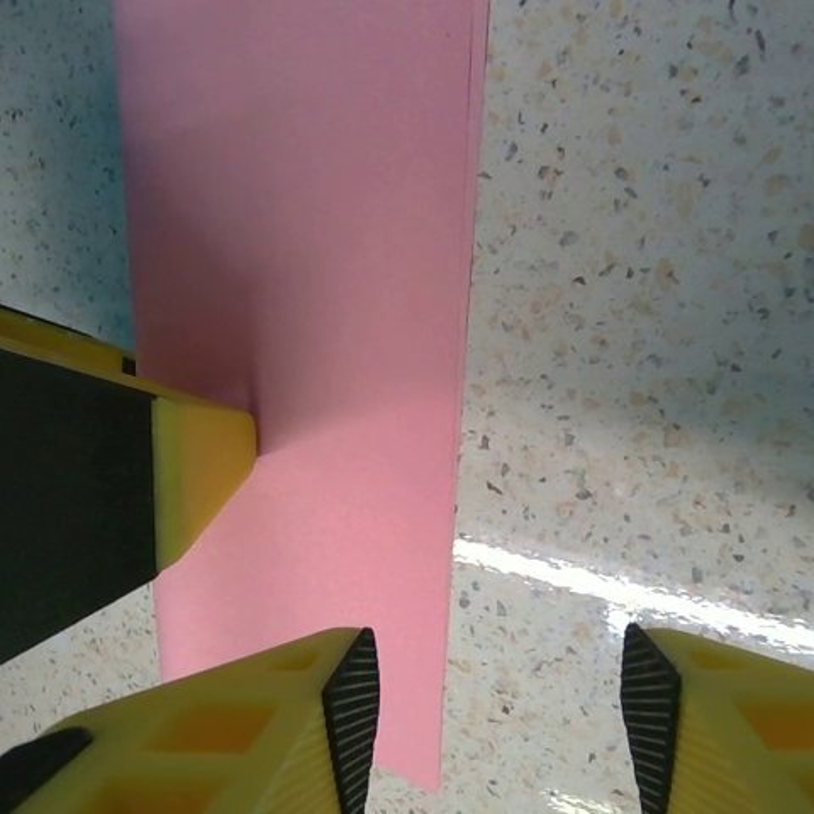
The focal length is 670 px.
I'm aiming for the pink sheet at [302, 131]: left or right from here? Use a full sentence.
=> With the gripper as reference, the pink sheet at [302, 131] sits to the left.
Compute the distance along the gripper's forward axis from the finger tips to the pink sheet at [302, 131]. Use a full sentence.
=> The forward offset of the pink sheet at [302, 131] from the gripper's fingertips along the gripper's pointing direction is 97 millimeters.
